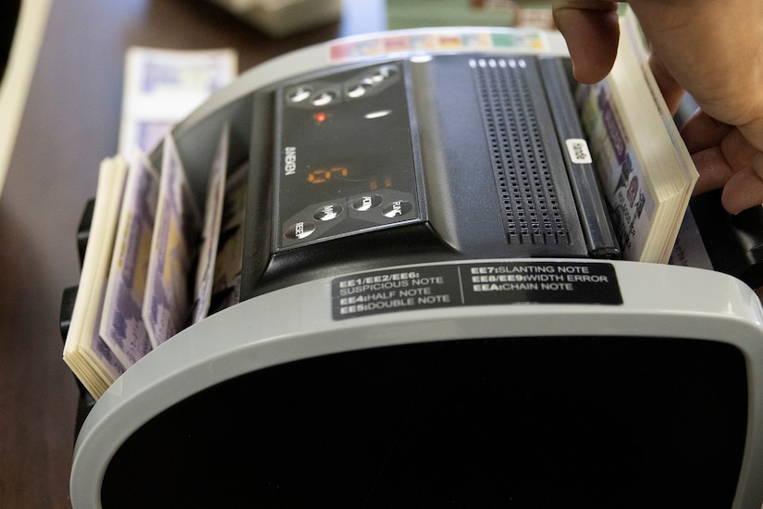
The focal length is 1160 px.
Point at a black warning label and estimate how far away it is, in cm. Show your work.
Pixel: (475, 286)
Endpoints: (334, 294), (614, 280)
Size in pixels = sqrt((614 - 334)^2 + (294 - 280)^2) = 280 px
Physical size ≈ 10.1 cm
Distance = focal length * physical size / size in pixels = 1160 * 10.1 / 280 = 41.8 cm
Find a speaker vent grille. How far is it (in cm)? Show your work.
Pixel: (517, 153)
Endpoints: (495, 58), (539, 242)
Size in pixels = sqrt((539 - 495)^2 + (242 - 58)^2) = 189 px
Physical size ≈ 7.8 cm
Distance = focal length * physical size / size in pixels = 1160 * 7.8 / 189 = 47.9 cm
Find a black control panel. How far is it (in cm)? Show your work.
Pixel: (343, 155)
Endpoints: (313, 242), (373, 66)
Size in pixels = sqrt((373 - 313)^2 + (242 - 66)^2) = 186 px
Physical size ≈ 7.7 cm
Distance = focal length * physical size / size in pixels = 1160 * 7.7 / 186 = 48.0 cm
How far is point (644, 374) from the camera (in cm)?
42.8
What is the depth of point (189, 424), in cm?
43.1
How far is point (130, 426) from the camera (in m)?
0.427
